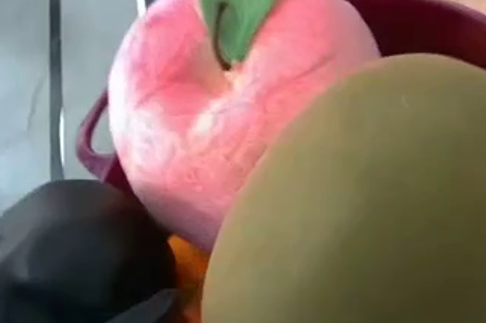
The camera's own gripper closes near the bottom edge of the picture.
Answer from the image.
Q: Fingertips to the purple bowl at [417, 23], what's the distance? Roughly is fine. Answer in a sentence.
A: Measured at the fingertips, my distance to the purple bowl at [417, 23] is 8 cm.
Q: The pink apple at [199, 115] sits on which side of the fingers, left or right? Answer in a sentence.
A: Relative to my fingers, the pink apple at [199, 115] is on my left.
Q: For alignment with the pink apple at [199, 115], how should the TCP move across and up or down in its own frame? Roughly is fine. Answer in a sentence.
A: The in-plane displacement from the gripper axis to the pink apple at [199, 115] amounts to 3 cm to the left and 4 cm up.
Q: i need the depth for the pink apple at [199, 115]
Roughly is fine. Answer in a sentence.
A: The distance between the lens and the pink apple at [199, 115] is 11 cm.
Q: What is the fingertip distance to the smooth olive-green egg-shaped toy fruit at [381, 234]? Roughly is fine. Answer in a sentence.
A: The distance from the fingertips to the smooth olive-green egg-shaped toy fruit at [381, 234] is 5 cm.
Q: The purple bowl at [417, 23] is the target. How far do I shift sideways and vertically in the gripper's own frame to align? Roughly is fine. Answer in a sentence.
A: Aligning the claw with the purple bowl at [417, 23] in the end effector's frame takes 3 cm to the right and 6 cm up.
